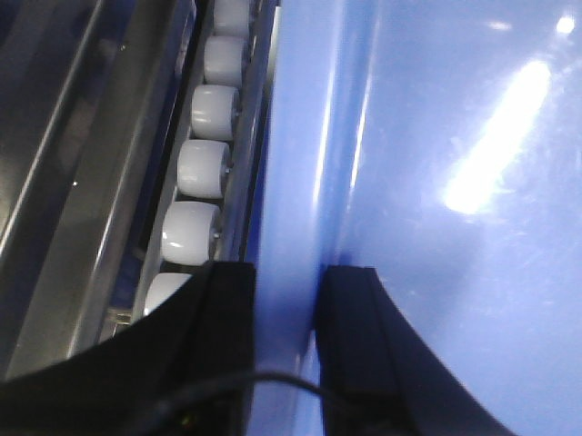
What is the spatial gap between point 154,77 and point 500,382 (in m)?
0.224

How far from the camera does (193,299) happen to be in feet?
0.295

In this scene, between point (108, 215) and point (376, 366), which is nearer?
point (376, 366)

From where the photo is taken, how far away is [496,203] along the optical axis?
13.4 centimetres

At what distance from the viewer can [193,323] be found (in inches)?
3.22

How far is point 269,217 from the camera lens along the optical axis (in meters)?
0.099

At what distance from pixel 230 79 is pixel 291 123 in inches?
7.49

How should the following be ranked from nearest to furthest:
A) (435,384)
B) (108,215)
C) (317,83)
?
(435,384) → (317,83) → (108,215)

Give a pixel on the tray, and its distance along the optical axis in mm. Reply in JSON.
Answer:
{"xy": [436, 136], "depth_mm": 131}

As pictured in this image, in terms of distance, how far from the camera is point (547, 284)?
0.139 m

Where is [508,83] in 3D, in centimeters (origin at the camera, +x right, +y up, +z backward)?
(6.4, 3.2, -12.7)

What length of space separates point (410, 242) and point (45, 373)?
10.5 centimetres

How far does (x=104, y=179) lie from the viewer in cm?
24.1

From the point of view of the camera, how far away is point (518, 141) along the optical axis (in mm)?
130

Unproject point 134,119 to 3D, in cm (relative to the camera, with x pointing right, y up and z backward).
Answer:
(-8.1, 4.4, -25.2)

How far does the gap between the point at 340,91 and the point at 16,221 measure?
189mm

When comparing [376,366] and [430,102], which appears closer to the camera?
[376,366]

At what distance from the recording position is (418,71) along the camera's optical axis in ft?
0.418
